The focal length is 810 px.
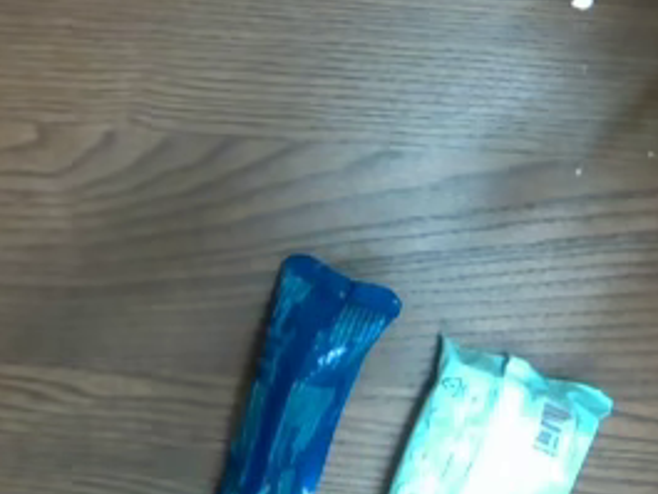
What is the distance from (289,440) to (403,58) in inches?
7.74

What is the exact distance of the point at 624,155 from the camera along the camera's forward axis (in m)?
0.411

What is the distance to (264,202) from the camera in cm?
41.2

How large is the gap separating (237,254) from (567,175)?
0.173 metres

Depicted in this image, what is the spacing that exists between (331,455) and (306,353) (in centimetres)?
6.7

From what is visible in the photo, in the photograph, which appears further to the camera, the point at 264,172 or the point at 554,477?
the point at 264,172

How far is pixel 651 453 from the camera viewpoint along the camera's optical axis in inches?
16.40

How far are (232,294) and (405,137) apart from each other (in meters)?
0.119

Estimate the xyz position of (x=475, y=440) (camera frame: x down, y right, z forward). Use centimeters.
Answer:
(8.9, 6.8, 38.6)

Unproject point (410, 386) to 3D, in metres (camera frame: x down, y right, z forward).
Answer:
(0.069, 0.041, 0.415)

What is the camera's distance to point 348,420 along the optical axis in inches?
16.37

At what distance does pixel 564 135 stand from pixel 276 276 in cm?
16.4

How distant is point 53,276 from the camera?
0.413 metres

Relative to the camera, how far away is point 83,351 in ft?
1.360

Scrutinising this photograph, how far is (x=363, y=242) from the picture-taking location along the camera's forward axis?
16.25 inches

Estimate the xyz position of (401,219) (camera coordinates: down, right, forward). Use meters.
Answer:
(-0.015, 0.036, 0.412)

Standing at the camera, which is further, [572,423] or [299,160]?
[299,160]

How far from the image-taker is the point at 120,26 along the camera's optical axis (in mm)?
409

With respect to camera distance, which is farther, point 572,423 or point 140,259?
point 140,259

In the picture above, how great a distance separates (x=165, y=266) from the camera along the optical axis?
413 millimetres

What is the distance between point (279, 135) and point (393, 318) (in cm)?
11.0
